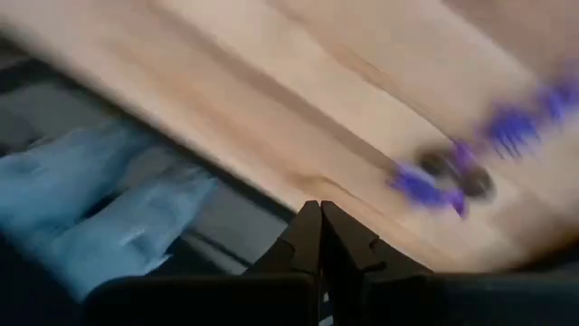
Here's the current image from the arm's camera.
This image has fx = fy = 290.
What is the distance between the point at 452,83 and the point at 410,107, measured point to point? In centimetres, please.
roughly 2.6 centimetres
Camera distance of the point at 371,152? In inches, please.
roughly 8.1 inches
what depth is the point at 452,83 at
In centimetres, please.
roughly 16.5 centimetres
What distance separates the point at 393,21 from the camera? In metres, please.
roughly 0.157 metres
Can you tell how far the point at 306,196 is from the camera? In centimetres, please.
roughly 24.8 centimetres
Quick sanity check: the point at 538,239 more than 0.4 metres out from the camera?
no
